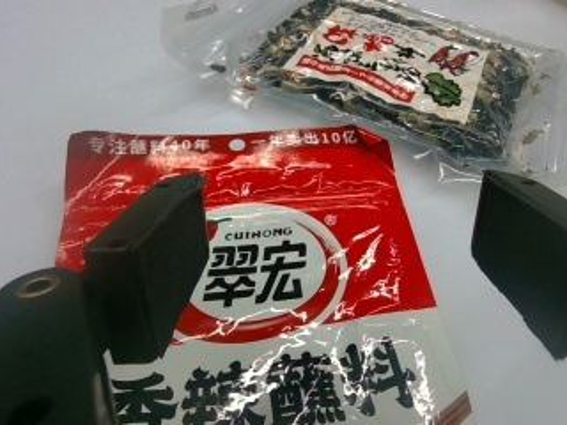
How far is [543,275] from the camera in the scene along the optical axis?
7.7 centimetres

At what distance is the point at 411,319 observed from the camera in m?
0.16

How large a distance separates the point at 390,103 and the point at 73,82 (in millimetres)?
199

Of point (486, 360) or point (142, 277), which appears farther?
point (486, 360)

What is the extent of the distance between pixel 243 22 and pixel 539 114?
20.5 centimetres

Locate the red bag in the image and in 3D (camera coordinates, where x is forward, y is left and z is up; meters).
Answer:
(296, 293), at (0.164, -0.006, -0.034)

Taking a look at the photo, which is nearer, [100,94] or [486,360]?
[486,360]

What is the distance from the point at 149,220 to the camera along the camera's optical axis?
0.08 m

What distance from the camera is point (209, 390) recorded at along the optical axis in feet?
0.45

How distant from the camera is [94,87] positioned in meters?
0.25

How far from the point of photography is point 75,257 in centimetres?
16.5

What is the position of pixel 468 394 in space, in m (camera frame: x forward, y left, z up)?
(0.143, -0.072, -0.071)

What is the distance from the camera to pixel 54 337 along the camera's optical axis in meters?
0.06

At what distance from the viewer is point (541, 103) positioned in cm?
23.1

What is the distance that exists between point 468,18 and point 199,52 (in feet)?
0.80

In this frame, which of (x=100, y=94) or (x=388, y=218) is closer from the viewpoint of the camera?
(x=388, y=218)

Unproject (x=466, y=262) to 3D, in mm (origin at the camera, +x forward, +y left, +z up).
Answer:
(178, -89, -25)

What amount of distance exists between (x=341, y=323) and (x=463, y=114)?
0.480 ft
